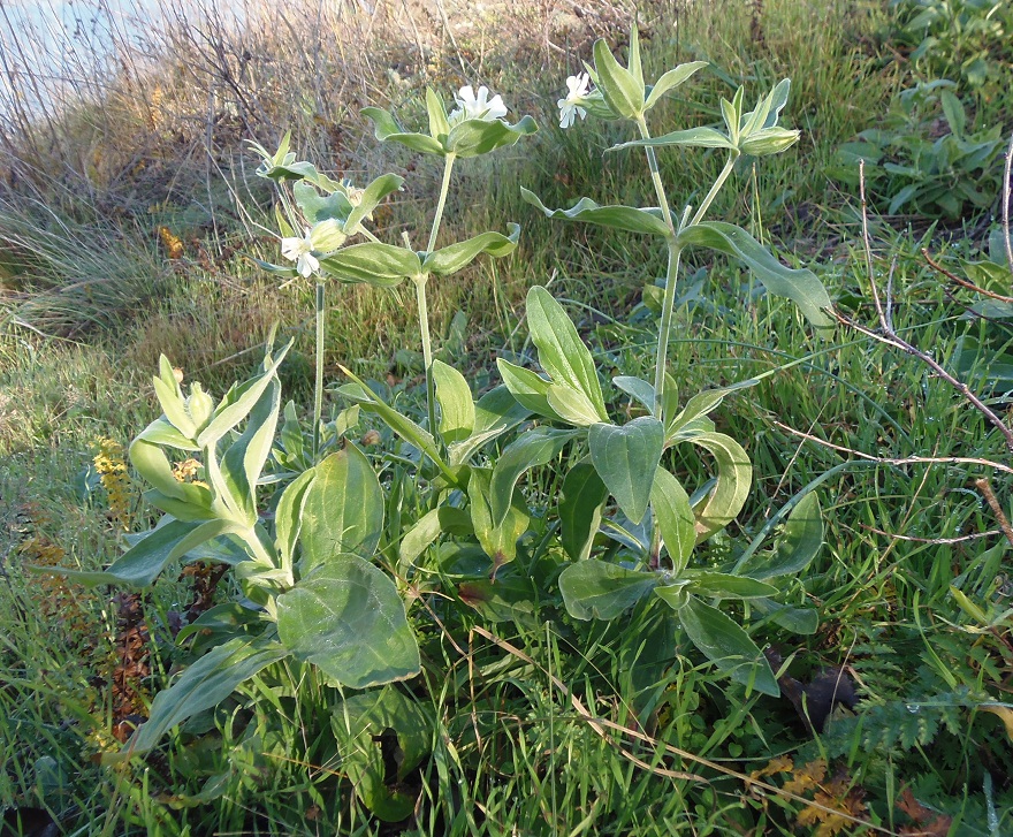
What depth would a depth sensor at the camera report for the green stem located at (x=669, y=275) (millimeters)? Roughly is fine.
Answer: Around 741 mm.
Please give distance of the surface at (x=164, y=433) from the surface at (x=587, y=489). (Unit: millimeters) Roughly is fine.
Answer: Around 260 mm.
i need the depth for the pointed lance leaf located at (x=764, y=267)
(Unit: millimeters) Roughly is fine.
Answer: Around 707 mm.
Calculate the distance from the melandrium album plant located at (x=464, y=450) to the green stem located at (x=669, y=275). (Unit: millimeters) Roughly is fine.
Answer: Around 172 mm.
